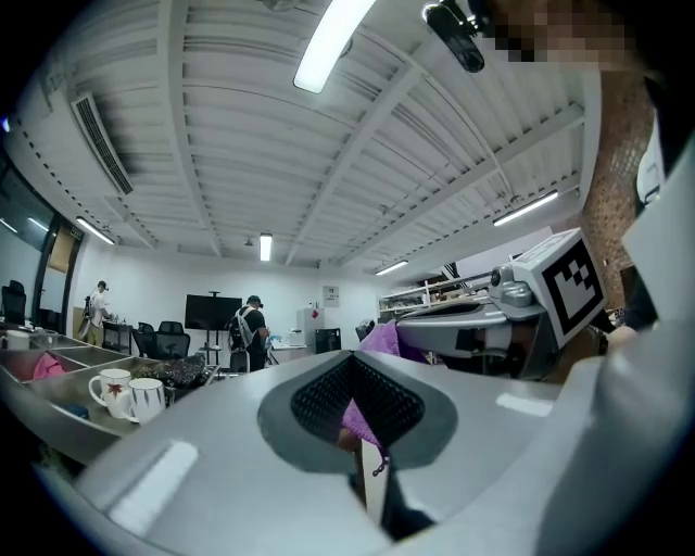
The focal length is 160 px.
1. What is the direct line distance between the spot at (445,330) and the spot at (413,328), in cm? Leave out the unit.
3.4
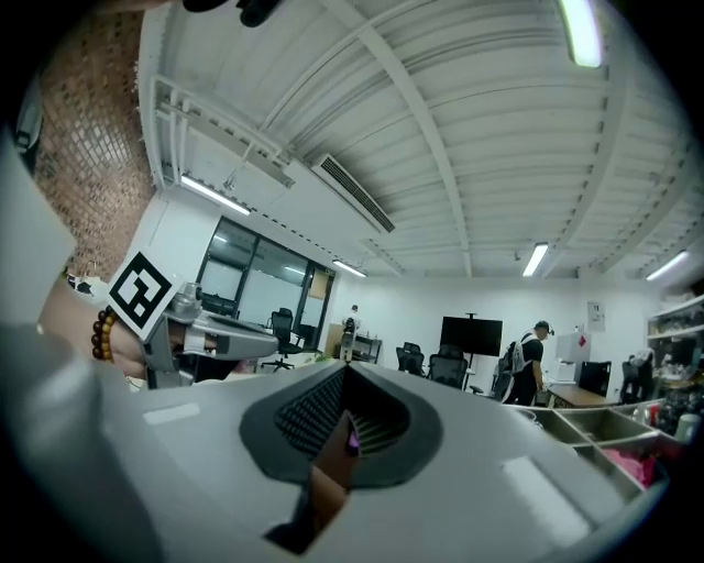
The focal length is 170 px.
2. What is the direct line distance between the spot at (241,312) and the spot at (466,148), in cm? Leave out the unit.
461.7
